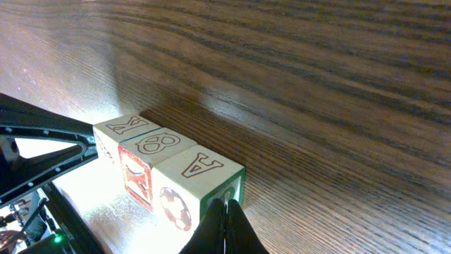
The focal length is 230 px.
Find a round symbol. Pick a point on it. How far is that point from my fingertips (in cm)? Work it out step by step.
Where the fingertips would meet: at (223, 210), depth ≈ 9.5 cm
Round symbol: at (174, 207), depth ≈ 10.0 cm
Ahead = object depth − fingertip depth = 10.0 − 9.5 = 0.5 cm
Right of the fingertips ≈ -2.1 cm
Down from the fingertips ≈ 0.1 cm
Straight-line distance = √(ahead² + right² + down²) = √(0.5² + (-2.1)² + 0.1²) = 2.2 cm
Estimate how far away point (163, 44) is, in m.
0.120
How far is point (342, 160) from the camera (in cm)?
7.7
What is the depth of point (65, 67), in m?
0.230
